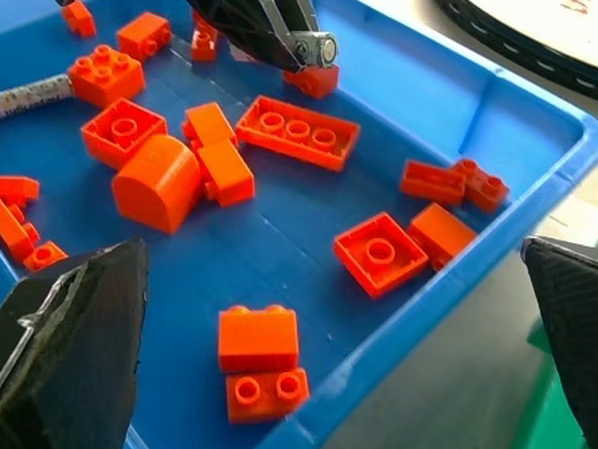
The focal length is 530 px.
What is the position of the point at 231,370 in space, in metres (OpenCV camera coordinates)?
(-0.026, 0.055, 0.204)

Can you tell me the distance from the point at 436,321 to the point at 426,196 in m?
0.102

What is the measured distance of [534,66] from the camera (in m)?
0.341

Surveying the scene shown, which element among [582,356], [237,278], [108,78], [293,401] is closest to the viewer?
[582,356]

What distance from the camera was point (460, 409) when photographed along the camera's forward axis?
21.0cm

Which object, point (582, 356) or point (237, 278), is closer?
point (582, 356)

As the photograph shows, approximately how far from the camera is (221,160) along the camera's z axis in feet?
0.845

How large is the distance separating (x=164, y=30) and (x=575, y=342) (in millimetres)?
308

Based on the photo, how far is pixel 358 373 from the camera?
15.9 centimetres

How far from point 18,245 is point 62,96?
10.9 cm

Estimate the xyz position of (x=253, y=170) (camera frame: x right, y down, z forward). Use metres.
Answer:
(-0.024, -0.028, 0.275)

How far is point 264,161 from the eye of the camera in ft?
0.916

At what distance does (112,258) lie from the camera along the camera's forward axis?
0.268 ft

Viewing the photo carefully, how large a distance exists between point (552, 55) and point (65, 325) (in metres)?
0.343

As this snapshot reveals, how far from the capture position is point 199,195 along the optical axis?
0.260 metres

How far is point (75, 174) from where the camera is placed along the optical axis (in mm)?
266

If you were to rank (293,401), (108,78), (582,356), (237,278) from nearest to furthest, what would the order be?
1. (582,356)
2. (293,401)
3. (237,278)
4. (108,78)

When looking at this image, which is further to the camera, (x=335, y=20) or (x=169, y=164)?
(x=335, y=20)

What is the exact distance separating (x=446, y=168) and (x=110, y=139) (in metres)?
0.171

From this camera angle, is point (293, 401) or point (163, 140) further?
point (163, 140)

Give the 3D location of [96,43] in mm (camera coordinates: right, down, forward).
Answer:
(-131, -117, 332)

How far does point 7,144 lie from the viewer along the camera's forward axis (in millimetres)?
275
